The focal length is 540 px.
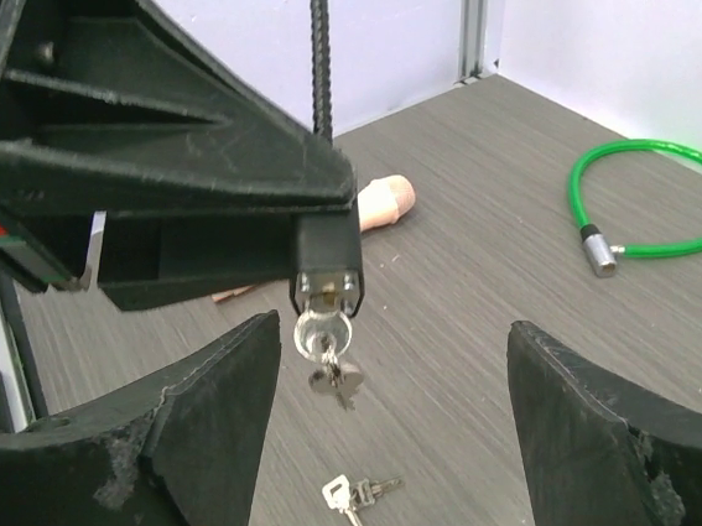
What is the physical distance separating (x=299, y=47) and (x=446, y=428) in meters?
0.535

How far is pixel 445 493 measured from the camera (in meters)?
0.371

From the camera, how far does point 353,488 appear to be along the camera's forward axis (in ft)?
1.239

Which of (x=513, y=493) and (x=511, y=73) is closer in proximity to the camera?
(x=513, y=493)

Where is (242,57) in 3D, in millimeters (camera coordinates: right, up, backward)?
(-135, 257, -686)

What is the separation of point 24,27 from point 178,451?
107 mm

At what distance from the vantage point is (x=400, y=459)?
15.47 inches

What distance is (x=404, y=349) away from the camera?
46.4cm

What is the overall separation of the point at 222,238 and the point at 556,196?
0.510 metres

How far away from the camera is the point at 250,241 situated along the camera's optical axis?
6.70 inches

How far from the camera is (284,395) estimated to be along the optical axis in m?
0.445

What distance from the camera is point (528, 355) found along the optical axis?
4.74 inches

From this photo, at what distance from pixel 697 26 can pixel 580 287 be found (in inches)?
13.04

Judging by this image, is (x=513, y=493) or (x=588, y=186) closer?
(x=513, y=493)

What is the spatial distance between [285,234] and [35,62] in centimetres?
7.7

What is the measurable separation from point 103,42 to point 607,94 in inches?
27.50

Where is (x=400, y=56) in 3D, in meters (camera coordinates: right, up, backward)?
(0.077, 0.313, -0.809)

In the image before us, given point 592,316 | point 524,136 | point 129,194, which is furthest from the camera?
point 524,136

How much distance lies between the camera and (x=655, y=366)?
42.2 cm

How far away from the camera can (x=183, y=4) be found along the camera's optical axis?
0.616m

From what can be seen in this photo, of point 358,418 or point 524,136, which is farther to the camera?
point 524,136

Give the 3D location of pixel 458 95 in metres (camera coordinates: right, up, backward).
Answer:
(0.161, 0.248, -0.784)

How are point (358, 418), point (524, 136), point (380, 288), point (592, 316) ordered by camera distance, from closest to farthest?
point (358, 418), point (592, 316), point (380, 288), point (524, 136)
